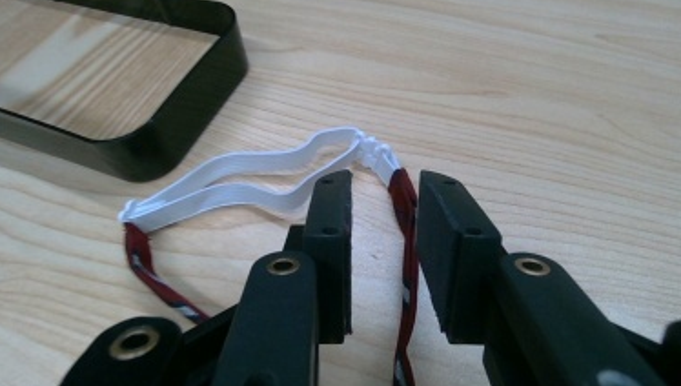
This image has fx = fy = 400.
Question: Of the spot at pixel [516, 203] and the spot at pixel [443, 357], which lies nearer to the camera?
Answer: It's the spot at pixel [443, 357].

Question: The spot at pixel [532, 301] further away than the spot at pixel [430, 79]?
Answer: No.

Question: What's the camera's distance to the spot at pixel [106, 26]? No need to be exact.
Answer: The camera is 23 centimetres from the spot at pixel [106, 26].

